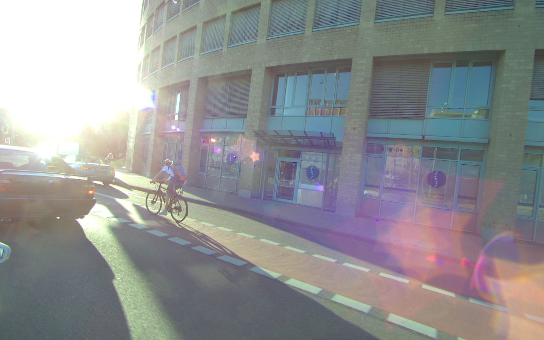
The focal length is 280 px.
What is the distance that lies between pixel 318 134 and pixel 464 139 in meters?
6.03

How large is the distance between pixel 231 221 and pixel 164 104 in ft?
54.8

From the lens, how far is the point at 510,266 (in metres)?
7.10

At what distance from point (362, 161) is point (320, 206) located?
3002mm

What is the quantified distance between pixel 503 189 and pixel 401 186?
11.3 ft

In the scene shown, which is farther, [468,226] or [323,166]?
[323,166]

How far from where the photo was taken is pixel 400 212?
12.1 metres

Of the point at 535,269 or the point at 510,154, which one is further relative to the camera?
the point at 510,154

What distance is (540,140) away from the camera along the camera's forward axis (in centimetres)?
1048

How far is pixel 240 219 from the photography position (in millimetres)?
9480

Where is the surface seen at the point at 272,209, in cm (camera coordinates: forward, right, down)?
(1190, -4, 132)

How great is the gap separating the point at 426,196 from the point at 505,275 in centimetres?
543

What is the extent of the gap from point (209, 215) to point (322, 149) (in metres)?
6.63

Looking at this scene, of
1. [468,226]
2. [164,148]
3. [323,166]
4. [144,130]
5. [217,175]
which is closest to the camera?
[468,226]

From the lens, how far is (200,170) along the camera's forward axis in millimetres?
18657

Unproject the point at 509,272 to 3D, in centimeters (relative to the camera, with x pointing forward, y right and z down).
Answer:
(667, 562, 217)

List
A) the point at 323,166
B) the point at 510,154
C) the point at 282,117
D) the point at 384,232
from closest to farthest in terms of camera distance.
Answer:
1. the point at 384,232
2. the point at 510,154
3. the point at 323,166
4. the point at 282,117

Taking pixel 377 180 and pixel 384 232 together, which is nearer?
pixel 384 232

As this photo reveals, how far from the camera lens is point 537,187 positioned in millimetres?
10441

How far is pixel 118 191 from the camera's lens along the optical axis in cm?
1324

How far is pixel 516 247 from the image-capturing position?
9.12 meters

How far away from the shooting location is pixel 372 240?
27.4ft

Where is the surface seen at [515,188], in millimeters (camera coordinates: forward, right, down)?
(10082, 8740, 389)
